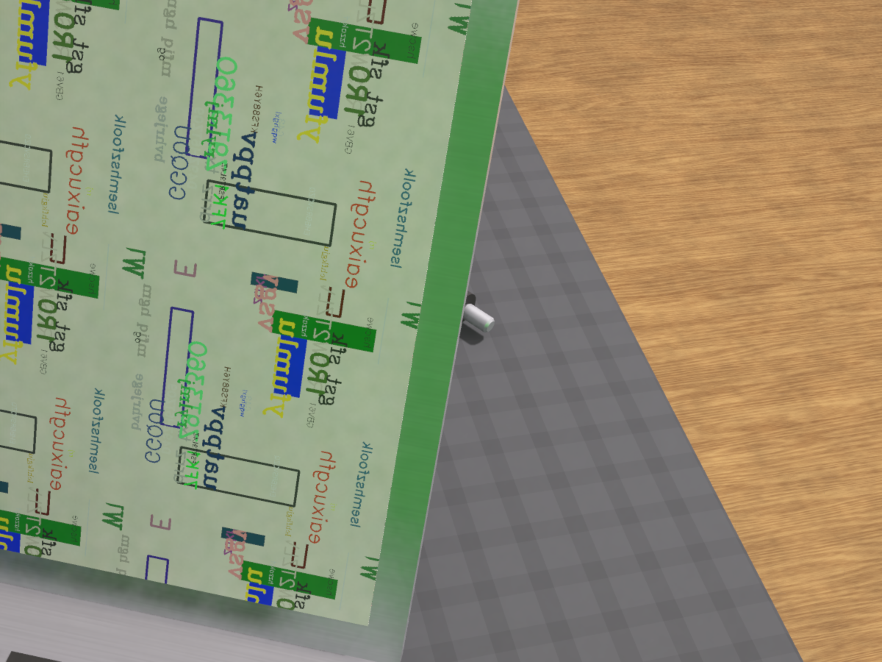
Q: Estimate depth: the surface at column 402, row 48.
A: Roughly 23.4 cm
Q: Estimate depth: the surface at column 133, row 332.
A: Roughly 26.0 cm
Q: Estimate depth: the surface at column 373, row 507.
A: Roughly 26.6 cm
